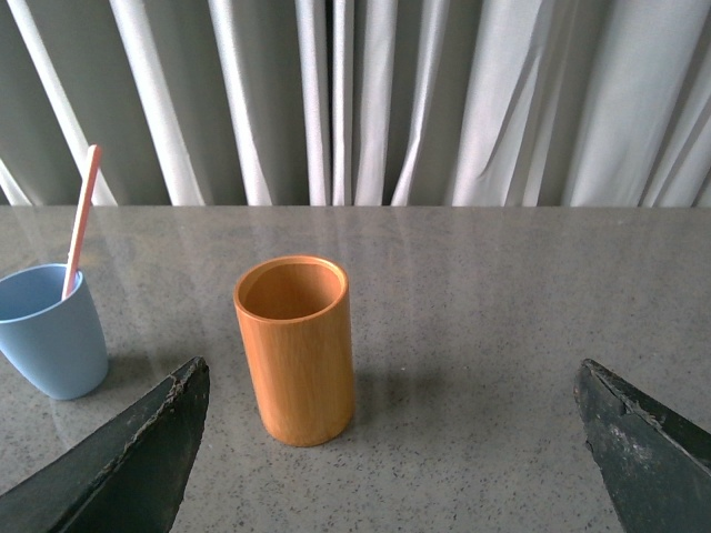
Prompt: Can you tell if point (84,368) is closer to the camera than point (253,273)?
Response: No.

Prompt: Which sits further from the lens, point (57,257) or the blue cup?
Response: Point (57,257).

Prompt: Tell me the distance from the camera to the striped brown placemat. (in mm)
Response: This photo doesn't show any striped brown placemat.

